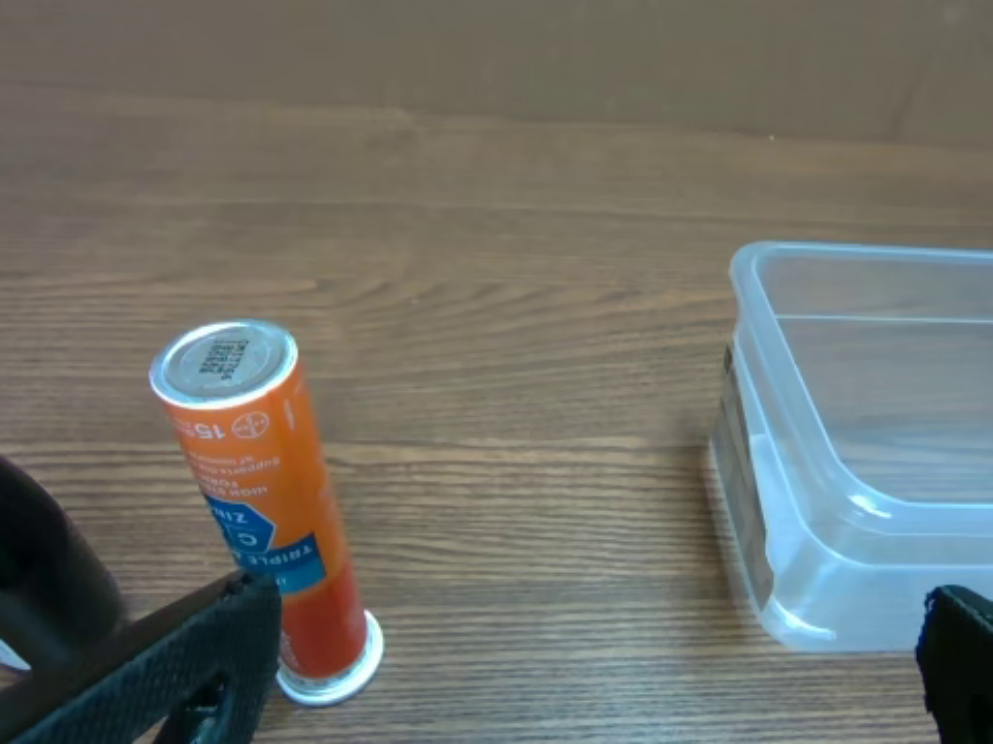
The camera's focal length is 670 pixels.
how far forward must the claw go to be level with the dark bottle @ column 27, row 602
about 6.1 centimetres
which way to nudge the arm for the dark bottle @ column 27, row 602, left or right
left
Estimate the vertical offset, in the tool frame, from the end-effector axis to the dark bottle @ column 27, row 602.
down 6.1 centimetres
